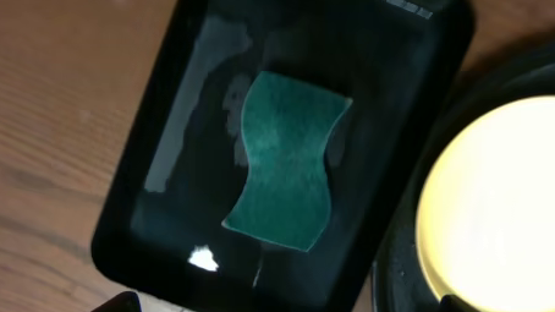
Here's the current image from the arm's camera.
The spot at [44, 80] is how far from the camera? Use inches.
~12.1 inches.
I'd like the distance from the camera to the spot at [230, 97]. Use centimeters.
~30.3 centimeters.
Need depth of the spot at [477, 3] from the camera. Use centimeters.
~29.9 centimeters.
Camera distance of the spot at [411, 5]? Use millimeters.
~294 millimeters.
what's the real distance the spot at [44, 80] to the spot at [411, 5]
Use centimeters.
~28.0 centimeters.
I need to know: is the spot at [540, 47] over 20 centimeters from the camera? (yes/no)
Yes.
